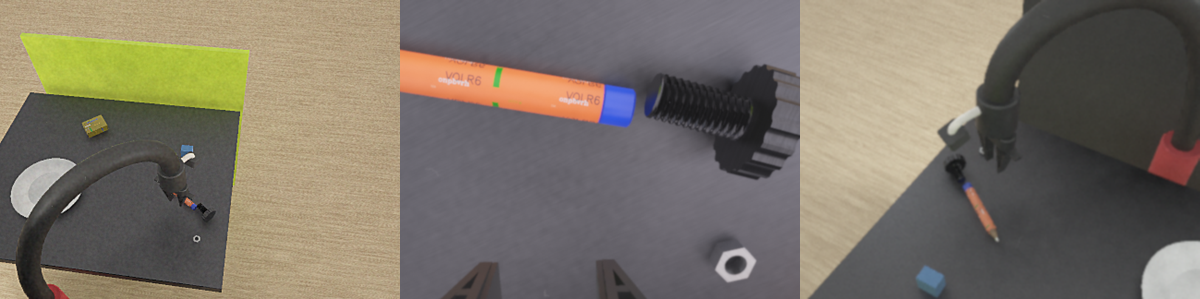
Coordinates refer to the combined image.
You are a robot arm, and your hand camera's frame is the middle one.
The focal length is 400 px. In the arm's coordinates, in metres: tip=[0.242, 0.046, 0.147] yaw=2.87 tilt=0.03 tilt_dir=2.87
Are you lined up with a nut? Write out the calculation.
Nut: at (737, 266)
Spot straight below the gripper: (553, 191)
Gap right in the image ≈ 0.101 m
Gap up in the image ≈ -0.048 m
Image right, in the arm's axes = (cos(yaw), sin(yaw)) = (cos(2.87), sin(2.87)) = (-0.963, 0.268)
Image up, in the arm's axes = (-sin(yaw), cos(yaw)) = (-0.268, -0.963)
Move = gap right × image right + gap up × image up = 0.101 × (-0.963, 0.268) + (-0.048) × (-0.268, -0.963) = (-0.084, 0.073) m
New position = tip + move = (0.242, 0.046) + (-0.084, 0.073) = (0.158, 0.119) m
Distance to move = √((-0.084)² + 0.073²) = 0.111 m
Lined up (within 0.02 m)? 0.111 ≥ 0.02, so no
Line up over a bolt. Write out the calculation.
Bolt: at (741, 119)
Spot straight below the gripper: (553, 191)
Gap right in the image ≈ 0.080 m
Gap up in the image ≈ 0.042 m
Image right, in the arm's axes = (cos(yaw), sin(yaw)) = (cos(2.87), sin(2.87)) = (-0.963, 0.268)
Image up, in the arm's axes = (-sin(yaw), cos(yaw)) = (-0.268, -0.963)
Move = gap right × image right + gap up × image up = 0.080 × (-0.963, 0.268) + 0.042 × (-0.268, -0.963) = (-0.088, -0.019) m
New position = tip + move = (0.242, 0.046) + (-0.088, -0.019) = (0.154, 0.027) m
Distance to move = √((-0.088)² + (-0.019)²) = 0.090 m
Lined up to begin with (within 0.02 m)? 0.090 ≥ 0.02, so no
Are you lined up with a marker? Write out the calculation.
Marker: at (487, 84)
Spot straight below the gripper: (553, 191)
Gap right in the image ≈ -0.025 m
Gap up in the image ≈ 0.056 m
Image right, in the arm's axes = (cos(yaw), sin(yaw)) = (cos(2.87), sin(2.87)) = (-0.963, 0.268)
Image up, in the arm's axes = (-sin(yaw), cos(yaw)) = (-0.268, -0.963)
Move = gap right × image right + gap up × image up = -0.025 × (-0.963, 0.268) + 0.056 × (-0.268, -0.963) = (0.009, -0.061) m
New position = tip + move = (0.242, 0.046) + (0.009, -0.061) = (0.251, -0.015) m
Distance to move = √(0.009² + (-0.061)²) = 0.062 m
Lined up (within 0.02 m)? 0.062 ≥ 0.02, so no
